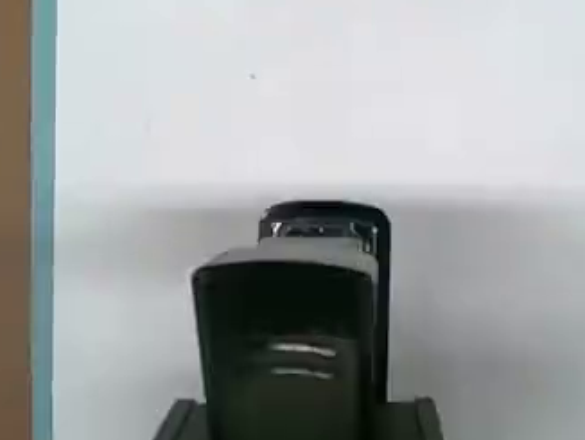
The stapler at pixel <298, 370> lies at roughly 12 cm from the camera.
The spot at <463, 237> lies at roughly 24 cm from the camera.
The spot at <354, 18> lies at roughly 24 cm from the camera.
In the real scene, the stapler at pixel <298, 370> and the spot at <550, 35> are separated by 17 cm, point to point.
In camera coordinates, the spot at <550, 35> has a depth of 23 cm.
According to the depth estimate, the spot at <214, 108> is 25 cm from the camera.
